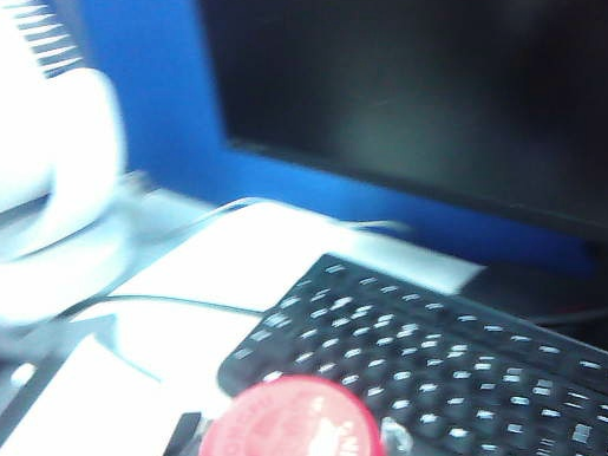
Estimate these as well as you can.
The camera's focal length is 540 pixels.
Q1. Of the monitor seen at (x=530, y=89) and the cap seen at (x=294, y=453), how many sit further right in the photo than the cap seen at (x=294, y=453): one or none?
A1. one

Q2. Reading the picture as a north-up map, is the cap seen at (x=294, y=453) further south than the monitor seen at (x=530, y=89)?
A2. yes

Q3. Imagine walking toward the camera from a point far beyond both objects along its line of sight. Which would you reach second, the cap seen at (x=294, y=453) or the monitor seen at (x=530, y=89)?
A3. the cap

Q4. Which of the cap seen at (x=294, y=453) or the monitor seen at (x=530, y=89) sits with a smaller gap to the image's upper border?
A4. the monitor

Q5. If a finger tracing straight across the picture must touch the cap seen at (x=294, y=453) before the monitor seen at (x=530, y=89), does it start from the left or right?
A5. left

